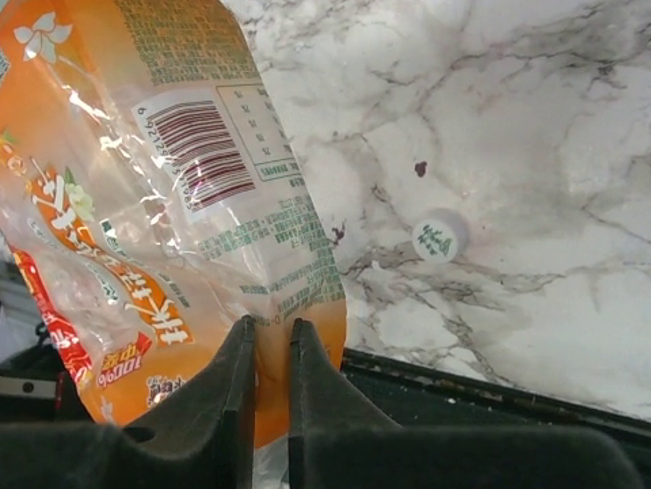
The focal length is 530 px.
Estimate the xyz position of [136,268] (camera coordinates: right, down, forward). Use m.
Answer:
(-0.057, 0.007, 0.157)

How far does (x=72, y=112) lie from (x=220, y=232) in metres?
0.049

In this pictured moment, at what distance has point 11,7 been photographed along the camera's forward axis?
0.134 metres

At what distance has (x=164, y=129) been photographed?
13.2 centimetres

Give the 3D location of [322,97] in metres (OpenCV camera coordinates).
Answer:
(-0.002, -0.092, 0.334)

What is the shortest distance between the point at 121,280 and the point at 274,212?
59mm

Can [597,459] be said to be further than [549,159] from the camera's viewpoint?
No

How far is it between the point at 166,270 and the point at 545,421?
0.915 feet

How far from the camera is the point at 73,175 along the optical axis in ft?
0.470

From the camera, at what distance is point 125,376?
176 millimetres

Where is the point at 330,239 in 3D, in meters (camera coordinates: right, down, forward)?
(0.003, -0.003, 0.375)

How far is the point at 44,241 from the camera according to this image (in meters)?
0.166

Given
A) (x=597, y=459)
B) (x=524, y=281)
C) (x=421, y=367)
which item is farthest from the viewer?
(x=421, y=367)

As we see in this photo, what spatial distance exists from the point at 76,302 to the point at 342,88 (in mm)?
207

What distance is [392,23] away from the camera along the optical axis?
293 mm

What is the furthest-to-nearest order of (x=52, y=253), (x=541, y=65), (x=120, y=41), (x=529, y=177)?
1. (x=529, y=177)
2. (x=541, y=65)
3. (x=52, y=253)
4. (x=120, y=41)

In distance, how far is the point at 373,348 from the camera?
391mm

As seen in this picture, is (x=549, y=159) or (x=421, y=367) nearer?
(x=549, y=159)

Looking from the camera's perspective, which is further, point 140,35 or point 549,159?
point 549,159

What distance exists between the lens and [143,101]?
0.132 meters

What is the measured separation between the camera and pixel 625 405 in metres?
0.301

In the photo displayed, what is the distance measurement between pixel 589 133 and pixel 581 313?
0.322 ft

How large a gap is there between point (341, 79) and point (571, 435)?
1.016 feet
